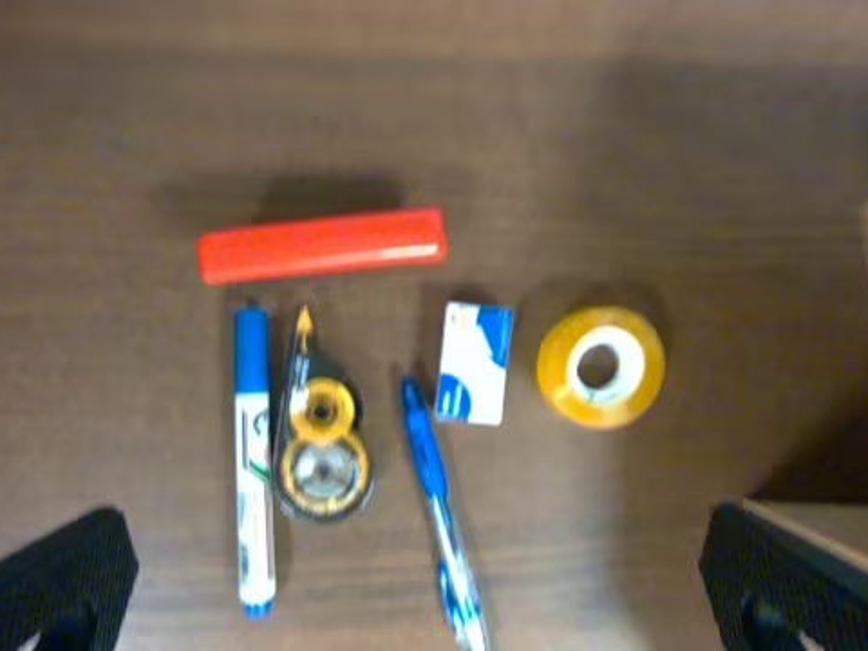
[request] Tell me how long the little blue-and-white packet at (476, 362) is, end to end.
[reply] 55 mm.
[request] Not the length, the width: how wide is the small yellow tape dispenser at (320, 449)?
[reply] 38 mm.
[request] How wide is the little blue-and-white packet at (476, 362) from the gripper's point of view?
[reply] 31 mm.
[request] Before the grasp: does the red marker at (320, 248) fit within a 10 mm grip aperture? Answer yes or no.
[reply] No.
[request] Next: overall length of the red marker at (320, 248).
[reply] 105 mm.
[request] How long is the small yellow tape dispenser at (320, 449) at its longest point?
[reply] 81 mm.
[request] In three-dimensional space, how far apart are the blue pen at (434, 498) and the yellow tape roll at (601, 364)?
[reply] 104 mm.
